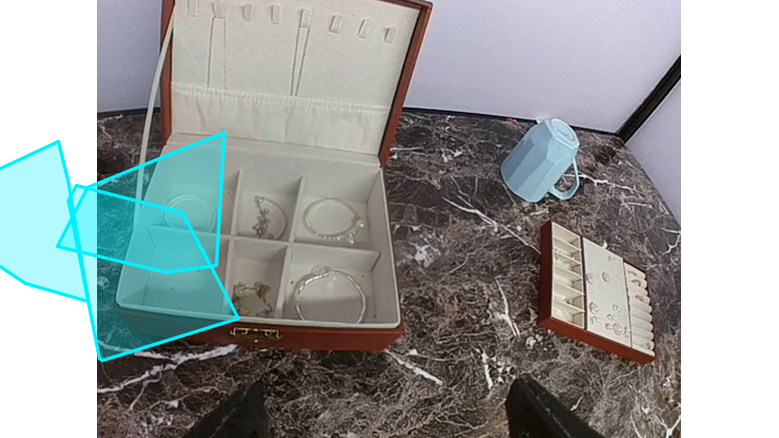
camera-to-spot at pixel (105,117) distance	36.3 centimeters
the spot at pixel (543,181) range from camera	47.7 centimeters
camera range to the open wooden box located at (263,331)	24.5 centimeters
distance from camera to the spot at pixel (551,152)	44.4 centimeters
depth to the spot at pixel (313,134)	34.9 centimeters
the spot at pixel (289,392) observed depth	27.4 centimeters
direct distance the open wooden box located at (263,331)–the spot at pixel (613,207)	62.4 centimeters
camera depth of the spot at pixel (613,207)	58.9 centimeters
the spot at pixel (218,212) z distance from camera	34.2 centimeters
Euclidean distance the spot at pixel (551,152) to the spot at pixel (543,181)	4.8 centimeters
